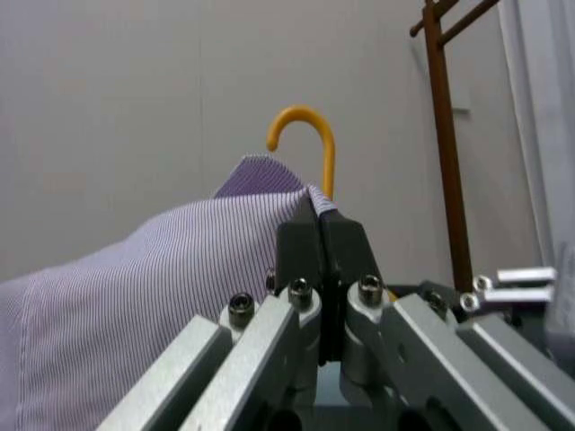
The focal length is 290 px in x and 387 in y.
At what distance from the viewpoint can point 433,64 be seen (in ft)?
2.83

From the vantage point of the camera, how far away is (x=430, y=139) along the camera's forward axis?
3.012 ft

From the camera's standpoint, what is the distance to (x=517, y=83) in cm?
99.1

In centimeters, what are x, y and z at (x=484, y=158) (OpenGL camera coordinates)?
(66.1, 14.6, -95.2)

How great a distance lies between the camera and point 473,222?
36.57 inches

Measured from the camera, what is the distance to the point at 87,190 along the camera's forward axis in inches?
23.81

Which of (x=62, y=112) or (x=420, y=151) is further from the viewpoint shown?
(x=420, y=151)

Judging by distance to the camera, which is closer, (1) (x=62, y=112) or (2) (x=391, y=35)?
(1) (x=62, y=112)

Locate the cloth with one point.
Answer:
[154,269]

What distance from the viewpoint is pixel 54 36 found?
628mm

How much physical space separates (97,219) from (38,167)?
14.0cm

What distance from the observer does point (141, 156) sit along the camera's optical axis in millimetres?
645

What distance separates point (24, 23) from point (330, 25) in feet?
2.40

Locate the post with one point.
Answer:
(445, 145)

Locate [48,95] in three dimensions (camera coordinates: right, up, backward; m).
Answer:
(-0.501, 0.193, -0.609)

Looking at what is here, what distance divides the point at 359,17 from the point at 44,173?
87.0 cm

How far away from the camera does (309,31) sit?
2.719ft

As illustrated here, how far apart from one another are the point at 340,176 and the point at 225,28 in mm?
427
